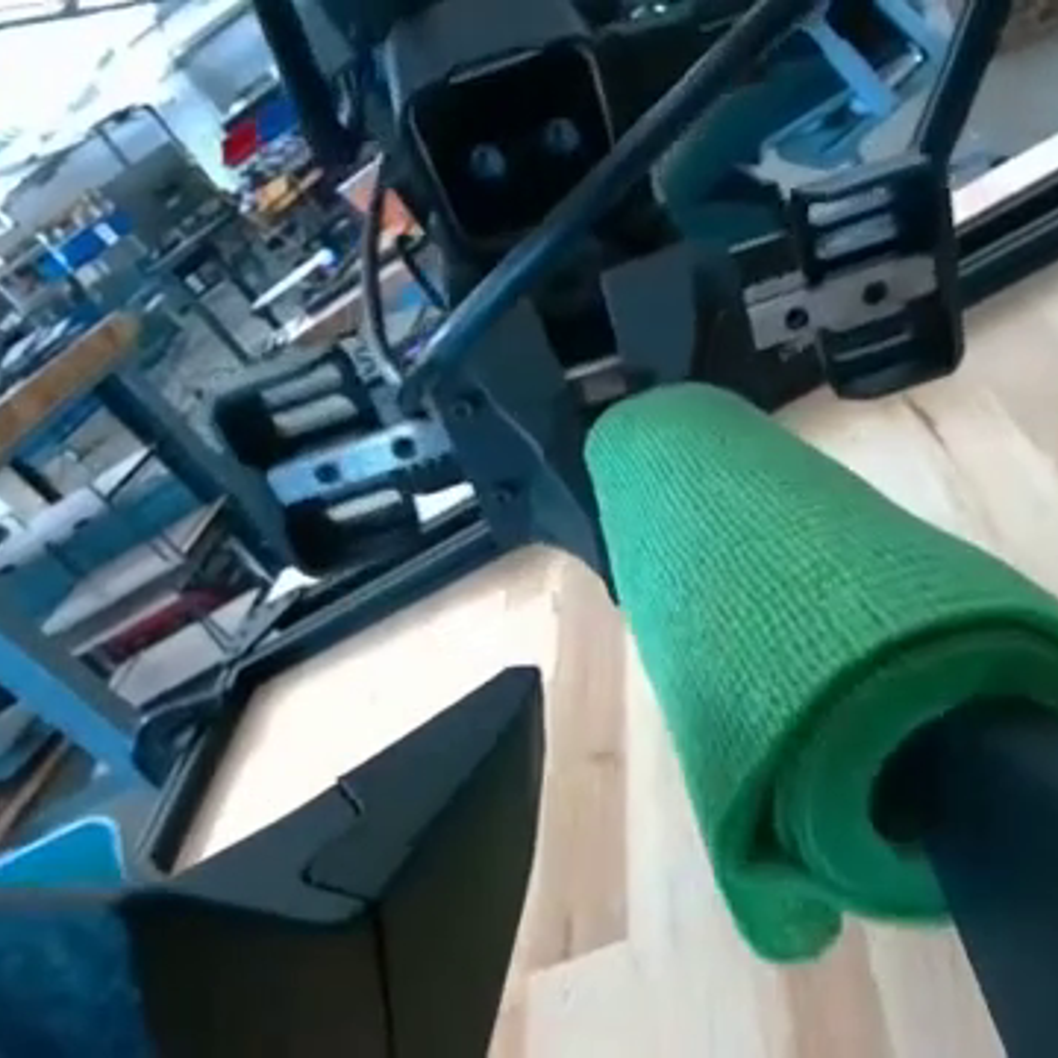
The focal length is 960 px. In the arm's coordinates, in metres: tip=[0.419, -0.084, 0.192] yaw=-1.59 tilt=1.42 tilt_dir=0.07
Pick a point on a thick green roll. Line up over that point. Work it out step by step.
Thick green roll: pixel (830, 621)
Spot straight below the gripper: (731, 702)
Offset right in the picture: about 0.016 m
Offset up in the picture: about -0.013 m, ignoring height (the point only appears above the landing spot because of the viewpoint)
Picture right, in the arm's axes = (cos(yaw), sin(yaw)) = (cos(-1.59), sin(-1.59)) = (-0.019, -1.000)
Picture up, in the arm's axes = (-sin(yaw), cos(yaw)) = (1.000, -0.019)
Move = offset right * picture right + offset up * picture up = 0.016 * (-0.019, -1.000) + (-0.013) * (1.000, -0.019) = (-0.013, -0.016) m
Goal = tip + move = (0.419, -0.084) + (-0.013, -0.016) = (0.406, -0.100) m
Length of the move = sqrt((-0.013)^2 + (-0.016)^2) = 0.021 m
Lined up before the move (within 0.02 m)? 0.021 >= 0.02, so no
